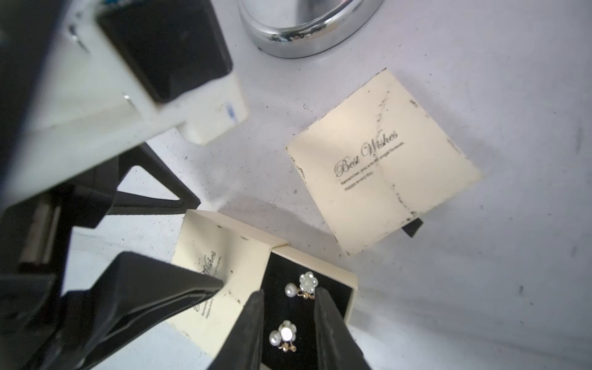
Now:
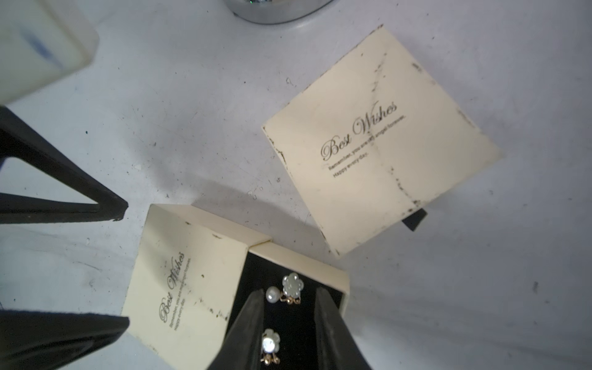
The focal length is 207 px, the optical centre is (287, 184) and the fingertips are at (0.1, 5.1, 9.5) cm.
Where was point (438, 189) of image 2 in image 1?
[431, 202]
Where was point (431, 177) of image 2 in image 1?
[426, 192]
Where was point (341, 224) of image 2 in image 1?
[351, 230]
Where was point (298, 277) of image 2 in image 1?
[313, 275]
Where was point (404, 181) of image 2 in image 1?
[403, 195]
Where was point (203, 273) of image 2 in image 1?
[232, 269]
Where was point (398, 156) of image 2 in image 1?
[399, 175]
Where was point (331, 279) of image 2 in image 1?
[342, 278]
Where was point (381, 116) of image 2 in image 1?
[385, 141]
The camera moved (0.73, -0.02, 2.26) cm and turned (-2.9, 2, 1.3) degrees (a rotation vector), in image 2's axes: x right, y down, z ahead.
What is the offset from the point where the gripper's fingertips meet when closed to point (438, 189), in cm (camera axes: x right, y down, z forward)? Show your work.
In image 1: (431, 202)
Lens distortion: small
Without the rotation = (431, 202) rotated by (2.9, -2, -1.3) degrees = (420, 188)
Shift in x = 420 - 438 = -18 px
Pixels from centre = 420 - 287 = 133 px
Depth = (focal length × move right - pixels from centre × move ahead) / shift = (207 × 0.73 - 133 × 2.26) / (-18) = (151.11 - 300.58) / (-18) = -149.47 / (-18) = 8.3 cm
Right of the camera = (x - centre x) × depth / focal length = (438 - 287) × 8.3 / 207 = 6.1 cm
Down from the camera = (y - centre y) × depth / focal length = (189 - 184) × 8.3 / 207 = 0.2 cm
From the fingertips = (right, down, depth) - fingertips = (6.1, 0.2, 8.3) - (0.1, 5.1, 9.5) = (6.0, -4.9, -1.2) cm
Would the fingertips close on that exact spot? no
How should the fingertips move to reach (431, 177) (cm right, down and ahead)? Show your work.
In image 1: (426, 192)
Lens distortion: small
Without the rotation = (426, 192) rotated by (2.9, -2, -1.3) degrees = (416, 178)
Shift in x = 416 - 431 = -15 px
Pixels from centre = 416 - 287 = 129 px
Depth = (focal length × move right - pixels from centre × move ahead) / shift = (207 × 0.73 - 129 × 2.26) / (-15) = (151.11 - 291.54) / (-15) = -140.43 / (-15) = 9.4 cm
Right of the camera = (x - centre x) × depth / focal length = (431 - 287) × 9.4 / 207 = 6.5 cm
Down from the camera = (y - centre y) × depth / focal length = (177 - 184) × 9.4 / 207 = -0.3 cm
From the fingertips = (right, down, depth) - fingertips = (6.5, -0.3, 9.4) - (0.1, 5.1, 9.5) = (6.4, -5.4, -0.1) cm
Would the fingertips close on that exact spot? no
